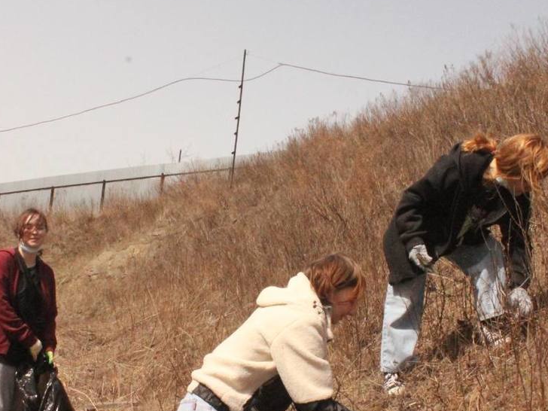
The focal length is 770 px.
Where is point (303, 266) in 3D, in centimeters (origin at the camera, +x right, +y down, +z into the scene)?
(30, 62, 779)

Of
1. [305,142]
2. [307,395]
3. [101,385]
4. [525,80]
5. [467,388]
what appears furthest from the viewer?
[305,142]

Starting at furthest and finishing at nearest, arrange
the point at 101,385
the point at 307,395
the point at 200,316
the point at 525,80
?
the point at 525,80 > the point at 200,316 > the point at 101,385 > the point at 307,395

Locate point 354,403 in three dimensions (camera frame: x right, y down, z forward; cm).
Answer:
(48, 117, 451)

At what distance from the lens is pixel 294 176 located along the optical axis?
13.3m

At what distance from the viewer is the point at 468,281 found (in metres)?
5.26

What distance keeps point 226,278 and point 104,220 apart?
12.2 meters

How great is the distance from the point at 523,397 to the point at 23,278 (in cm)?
286

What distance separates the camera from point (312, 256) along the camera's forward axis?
787 cm

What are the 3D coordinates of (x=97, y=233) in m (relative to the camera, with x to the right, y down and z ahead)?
(-4.63, 0.74, 19.83)

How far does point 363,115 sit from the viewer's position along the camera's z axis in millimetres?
13923

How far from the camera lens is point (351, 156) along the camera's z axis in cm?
1174

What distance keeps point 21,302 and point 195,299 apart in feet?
14.7

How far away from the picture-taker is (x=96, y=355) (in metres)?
9.08

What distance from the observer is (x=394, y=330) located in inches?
180

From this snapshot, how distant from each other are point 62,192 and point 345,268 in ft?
77.3

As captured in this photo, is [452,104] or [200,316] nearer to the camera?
[200,316]

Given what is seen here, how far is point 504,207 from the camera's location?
455cm

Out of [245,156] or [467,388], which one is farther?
[245,156]

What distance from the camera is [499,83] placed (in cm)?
1082

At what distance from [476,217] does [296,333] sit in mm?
1858

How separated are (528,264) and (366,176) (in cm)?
481

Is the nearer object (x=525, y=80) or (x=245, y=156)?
(x=525, y=80)
